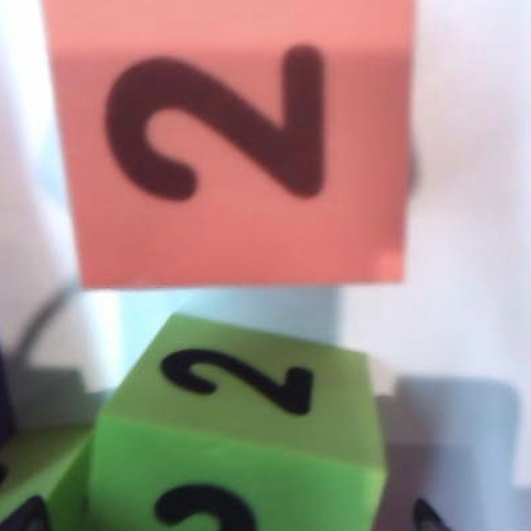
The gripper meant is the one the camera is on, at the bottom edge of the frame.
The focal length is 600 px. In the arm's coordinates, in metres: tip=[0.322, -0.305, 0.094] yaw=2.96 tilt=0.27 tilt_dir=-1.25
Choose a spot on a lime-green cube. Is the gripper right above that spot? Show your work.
Lime-green cube: at (234, 470)
Going straight down, the gripper lands at: (237, 489)
Error right in the image ≈ 0.000 m
Error up in the image ≈ 0.004 m
Image right, in the arm's axes = (cos(yaw), sin(yaw)) = (cos(2.96), sin(2.96)) = (-0.984, 0.181)
Image up, in the arm's axes = (-sin(yaw), cos(yaw)) = (-0.181, -0.984)
Move = error right × image right + error up × image up = 0.000 × (-0.984, 0.181) + 0.004 × (-0.181, -0.984) = (-0.001, -0.004) m
New position = tip + move = (0.322, -0.305) + (-0.001, -0.004) = (0.321, -0.309) m
Distance to move = √((-0.001)² + (-0.004)²) = 0.004 m
Lined up (within 0.02 m)? 0.004 < 0.02, so yes
